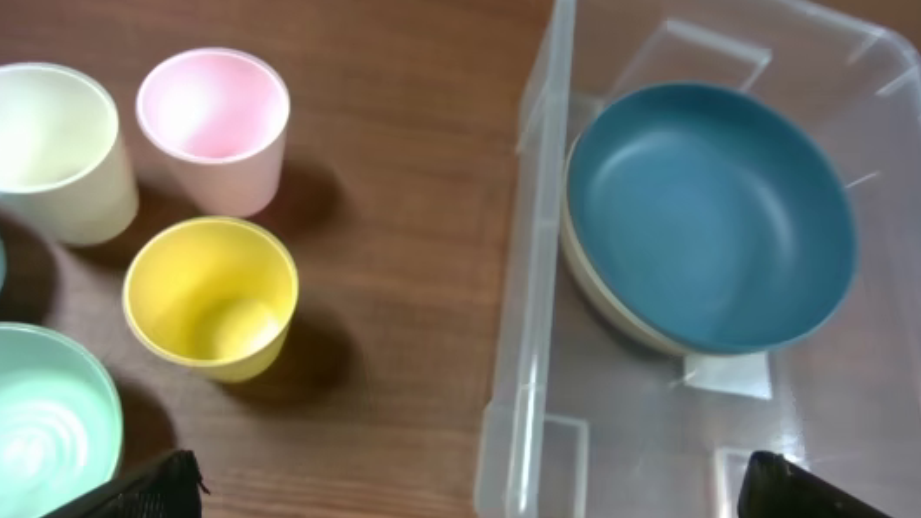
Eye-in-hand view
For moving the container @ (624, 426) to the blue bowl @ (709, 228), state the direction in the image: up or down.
up
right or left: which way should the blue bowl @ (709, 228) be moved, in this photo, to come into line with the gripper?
left
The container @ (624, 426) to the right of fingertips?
yes
